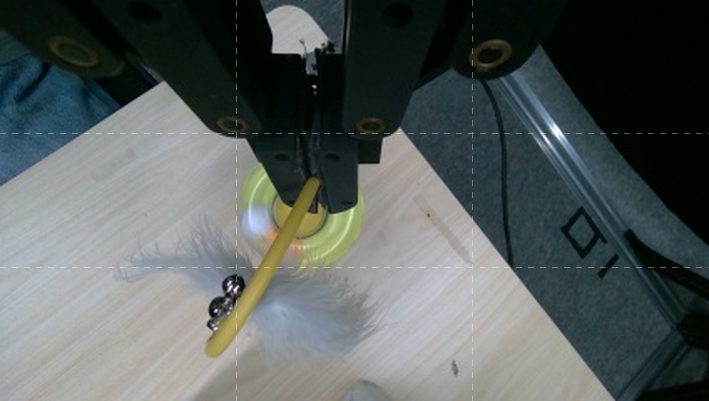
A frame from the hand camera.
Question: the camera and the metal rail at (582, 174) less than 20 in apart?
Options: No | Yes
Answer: No

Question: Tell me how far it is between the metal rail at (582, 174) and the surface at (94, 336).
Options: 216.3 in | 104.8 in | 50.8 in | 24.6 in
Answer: 50.8 in

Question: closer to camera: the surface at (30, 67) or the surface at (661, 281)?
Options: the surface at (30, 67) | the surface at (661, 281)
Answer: the surface at (30, 67)

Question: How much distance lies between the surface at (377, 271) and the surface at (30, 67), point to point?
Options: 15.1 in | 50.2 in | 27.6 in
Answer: 15.1 in

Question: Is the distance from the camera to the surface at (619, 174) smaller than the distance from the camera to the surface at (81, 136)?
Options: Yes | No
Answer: No

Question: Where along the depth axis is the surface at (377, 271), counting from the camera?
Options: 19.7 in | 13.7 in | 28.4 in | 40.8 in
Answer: 13.7 in

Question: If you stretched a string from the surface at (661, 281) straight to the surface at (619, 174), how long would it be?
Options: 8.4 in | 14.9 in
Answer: 14.9 in

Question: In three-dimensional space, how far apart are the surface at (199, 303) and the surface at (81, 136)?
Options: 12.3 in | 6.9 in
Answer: 6.9 in

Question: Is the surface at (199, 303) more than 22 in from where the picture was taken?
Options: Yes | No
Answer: No

